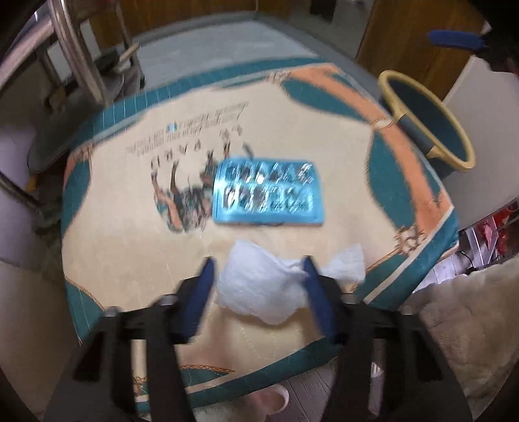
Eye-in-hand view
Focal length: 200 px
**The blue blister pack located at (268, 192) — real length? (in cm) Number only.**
9.9

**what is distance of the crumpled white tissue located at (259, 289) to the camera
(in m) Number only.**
0.110

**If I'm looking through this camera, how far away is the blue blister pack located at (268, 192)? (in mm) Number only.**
176

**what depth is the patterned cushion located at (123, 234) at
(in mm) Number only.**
162

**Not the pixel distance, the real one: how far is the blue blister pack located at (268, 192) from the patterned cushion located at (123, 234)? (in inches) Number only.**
5.7

